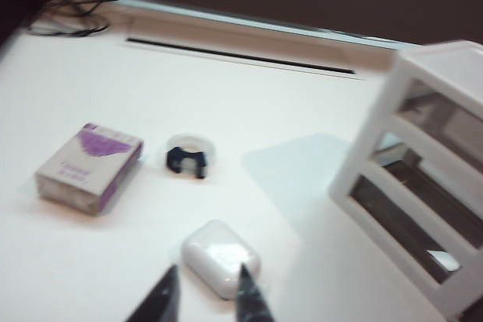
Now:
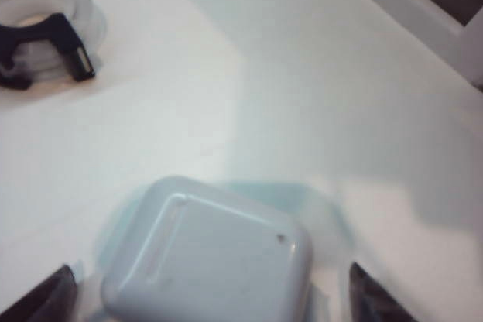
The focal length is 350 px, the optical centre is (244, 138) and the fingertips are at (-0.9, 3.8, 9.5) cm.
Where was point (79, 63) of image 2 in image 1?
[201, 172]
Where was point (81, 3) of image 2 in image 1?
[211, 150]
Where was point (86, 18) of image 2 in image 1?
[210, 156]
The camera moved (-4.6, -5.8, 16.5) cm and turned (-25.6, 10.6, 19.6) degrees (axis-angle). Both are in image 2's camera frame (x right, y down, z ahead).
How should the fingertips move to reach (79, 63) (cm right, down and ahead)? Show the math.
In image 1: (201, 172)
Lens distortion: small
Without the rotation = (201, 172) rotated by (25.6, -10.6, -19.6) degrees = (116, 37)
Disparity in x = 116 - 79 = 37 px
Pixels from centre = 116 - 244 = -128 px
Depth = (focal length * move right - pixels from centre * move ahead) / disparity = (350 * (-4.6) - (-128) * 16.5) / 37 = (-1610 - (-2112)) / 37 = 502 / 37 = 13.6 cm
Right of the camera = (x - centre x) * depth / focal length = (79 - 244) * 13.6 / 350 = -6.4 cm
Down from the camera = (y - centre y) * depth / focal length = (63 - 138) * 13.6 / 350 = -2.9 cm
From the fingertips = (right, down, depth) - fingertips = (-6.4, -2.9, 13.6) - (-0.9, 3.8, 9.5) = (-5.5, -6.7, 4.1) cm
Between the fingers? no
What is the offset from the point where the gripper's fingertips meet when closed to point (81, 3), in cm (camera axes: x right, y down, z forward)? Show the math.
In image 1: (211, 150)
Lens distortion: small
Without the rotation = (211, 150) rotated by (25.6, -10.6, -19.6) degrees = (116, 10)
Disparity in x = 116 - 81 = 35 px
Pixels from centre = 116 - 244 = -128 px
Depth = (focal length * move right - pixels from centre * move ahead) / disparity = (350 * (-4.6) - (-128) * 16.5) / 35 = (-1610 - (-2112)) / 35 = 502 / 35 = 14.3 cm
Right of the camera = (x - centre x) * depth / focal length = (81 - 244) * 14.3 / 350 = -6.7 cm
Down from the camera = (y - centre y) * depth / focal length = (3 - 138) * 14.3 / 350 = -5.5 cm
From the fingertips = (right, down, depth) - fingertips = (-6.7, -5.5, 14.3) - (-0.9, 3.8, 9.5) = (-5.8, -9.3, 4.8) cm
Between the fingers? no
